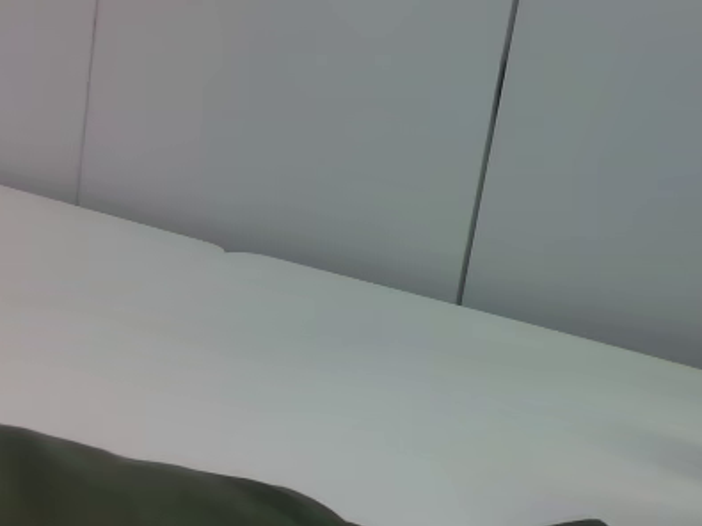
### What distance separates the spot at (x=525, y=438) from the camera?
612 millimetres

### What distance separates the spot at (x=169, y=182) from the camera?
988 millimetres

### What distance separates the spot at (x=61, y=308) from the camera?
718 millimetres

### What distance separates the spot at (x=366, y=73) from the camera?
902 millimetres

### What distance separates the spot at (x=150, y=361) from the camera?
645 millimetres

